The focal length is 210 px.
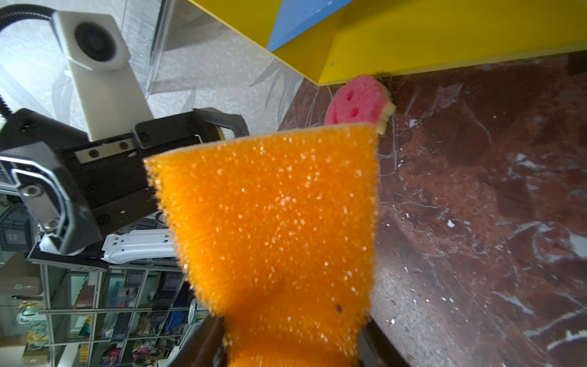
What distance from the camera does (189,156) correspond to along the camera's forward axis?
0.06 meters

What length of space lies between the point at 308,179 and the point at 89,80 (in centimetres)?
19.0

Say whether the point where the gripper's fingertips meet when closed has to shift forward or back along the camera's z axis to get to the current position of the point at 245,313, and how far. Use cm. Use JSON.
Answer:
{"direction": "back", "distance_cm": 2.5}

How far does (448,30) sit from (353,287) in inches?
12.26

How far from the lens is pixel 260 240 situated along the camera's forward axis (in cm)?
6.5

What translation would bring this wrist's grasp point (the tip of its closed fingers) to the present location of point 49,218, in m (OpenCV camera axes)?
(-0.143, -0.031, 0.032)

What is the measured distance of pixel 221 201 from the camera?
62 mm

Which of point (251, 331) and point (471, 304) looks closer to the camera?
point (251, 331)

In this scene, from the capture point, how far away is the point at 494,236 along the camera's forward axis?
0.17 meters

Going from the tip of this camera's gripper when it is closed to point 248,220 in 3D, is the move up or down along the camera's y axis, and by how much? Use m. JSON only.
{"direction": "up", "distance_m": 0.040}

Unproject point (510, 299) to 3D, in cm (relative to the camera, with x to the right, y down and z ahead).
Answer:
(17.2, 8.2, 15.8)

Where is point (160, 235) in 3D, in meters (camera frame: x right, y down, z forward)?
(-0.262, 0.099, 0.430)

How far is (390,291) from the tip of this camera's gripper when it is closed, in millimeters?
194

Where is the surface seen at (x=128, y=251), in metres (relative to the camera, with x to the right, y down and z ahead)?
(-0.315, 0.124, 0.413)

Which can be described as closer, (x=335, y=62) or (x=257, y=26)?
(x=257, y=26)

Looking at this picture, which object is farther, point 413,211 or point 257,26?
point 257,26

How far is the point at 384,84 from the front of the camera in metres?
0.31

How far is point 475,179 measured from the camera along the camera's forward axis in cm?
19.4

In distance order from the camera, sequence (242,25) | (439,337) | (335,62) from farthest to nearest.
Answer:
(335,62), (242,25), (439,337)

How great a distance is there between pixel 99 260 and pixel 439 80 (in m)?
0.64

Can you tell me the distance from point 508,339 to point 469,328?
2.3 centimetres

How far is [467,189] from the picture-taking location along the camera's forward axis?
197 mm

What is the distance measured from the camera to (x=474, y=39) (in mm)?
213

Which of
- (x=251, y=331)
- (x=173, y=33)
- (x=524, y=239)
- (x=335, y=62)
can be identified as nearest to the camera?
(x=251, y=331)

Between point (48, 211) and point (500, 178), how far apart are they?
13.24 inches

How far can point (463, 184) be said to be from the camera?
0.20 m
